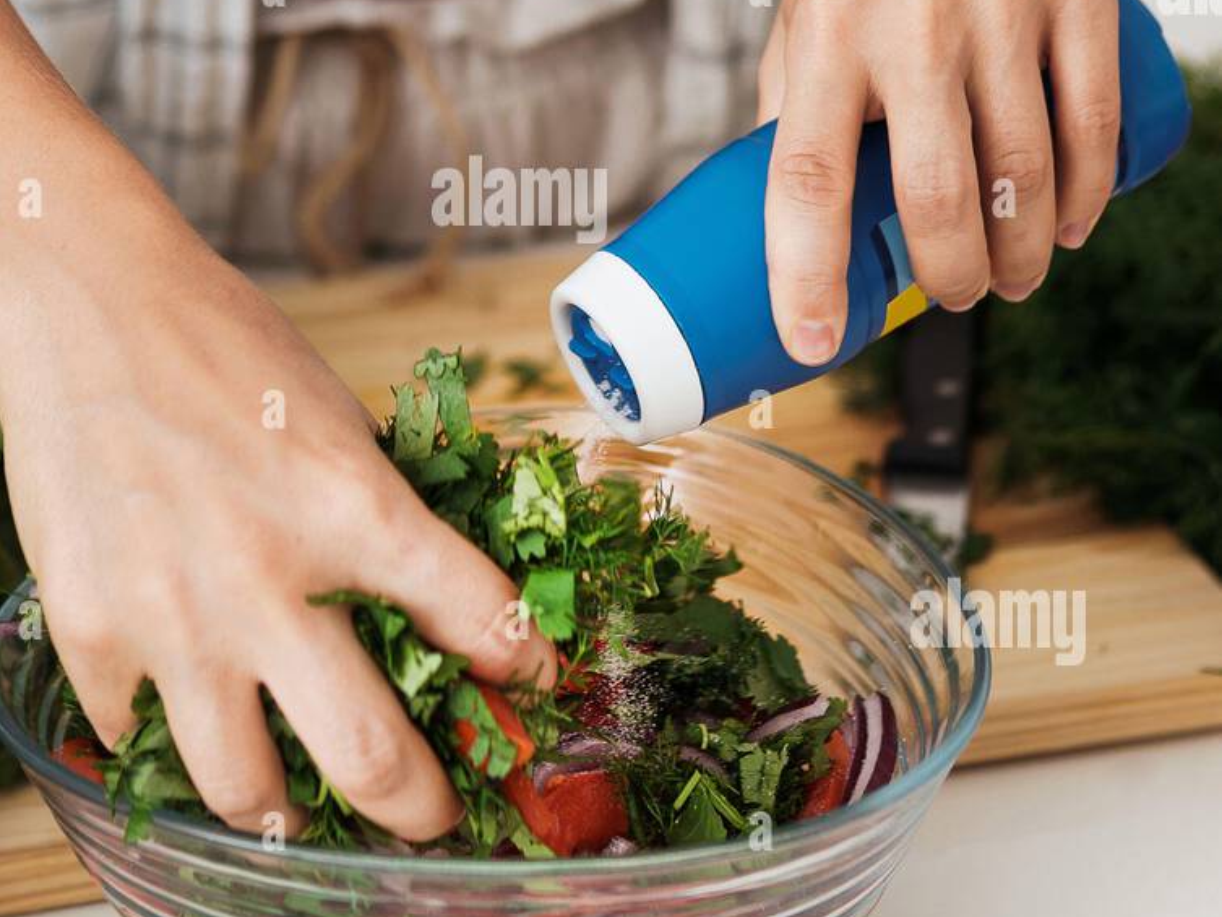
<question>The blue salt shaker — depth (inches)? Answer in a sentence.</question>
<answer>The estimated depth of the blue salt shaker from the camera is 27.0 inches.</answer>
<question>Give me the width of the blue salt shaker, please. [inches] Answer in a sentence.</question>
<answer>The breadth of the blue salt shaker is about 2.2 inches.</answer>
